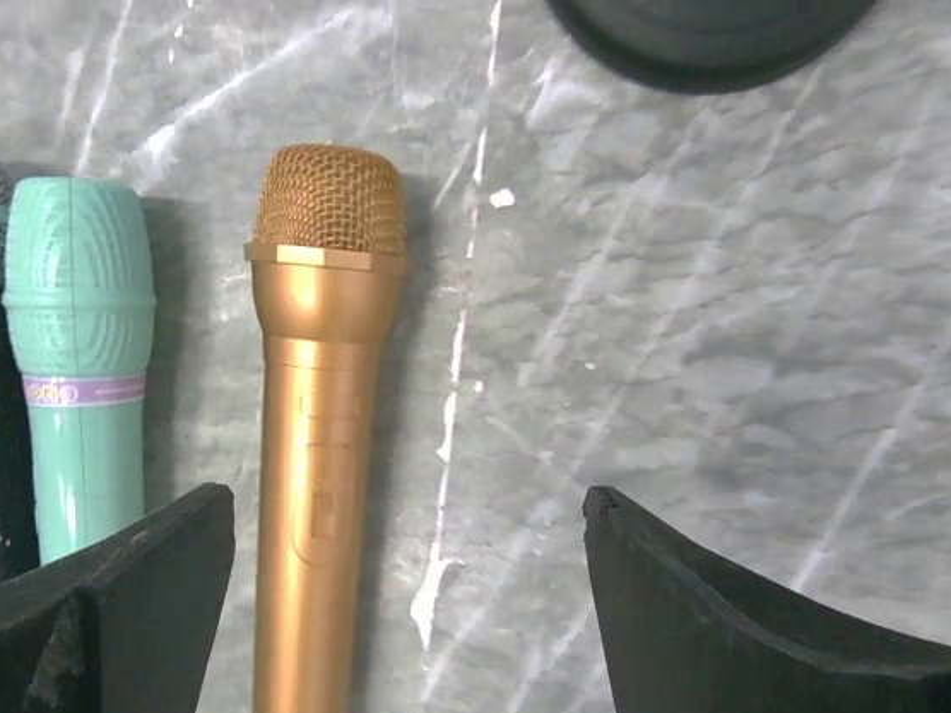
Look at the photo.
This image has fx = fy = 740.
After a 6 inches push forward along its pointing axis, is the end effector still shy of the gold microphone at (327, 247)?
[A] Yes [B] No

B

distance left right from fingers to the gold microphone at (327, 247)?
[A] right: 1 inch [B] left: 1 inch

B

